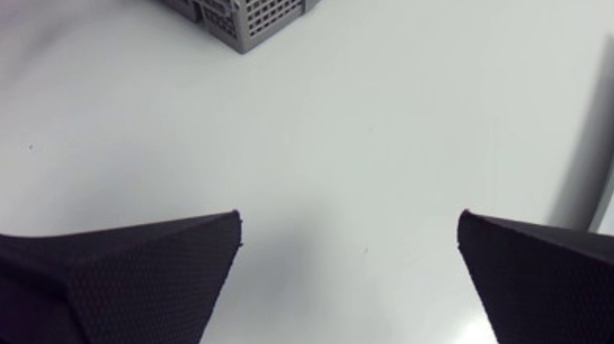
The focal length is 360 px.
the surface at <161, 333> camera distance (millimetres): 64
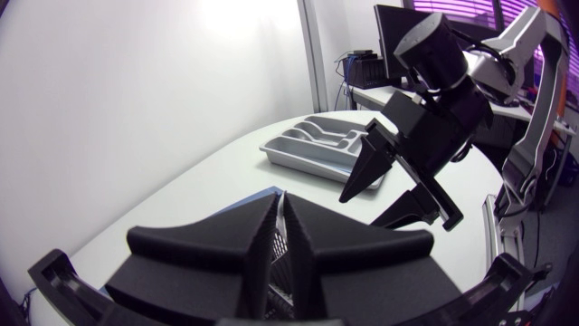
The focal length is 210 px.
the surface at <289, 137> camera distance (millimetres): 701
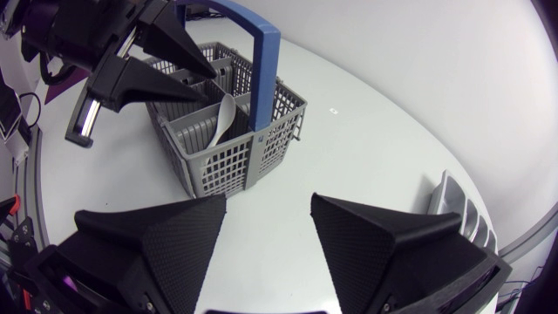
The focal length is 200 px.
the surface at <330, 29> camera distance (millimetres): 579
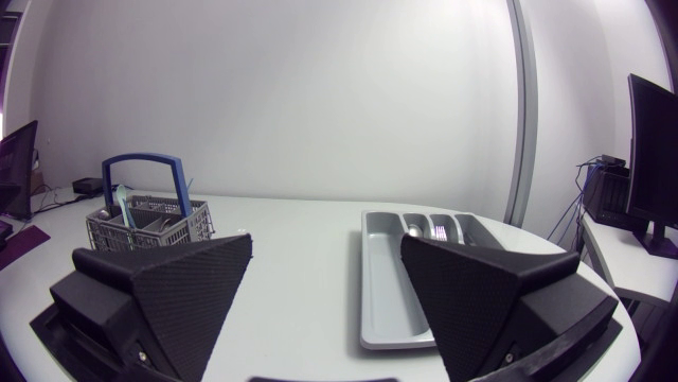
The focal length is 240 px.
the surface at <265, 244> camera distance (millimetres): 493
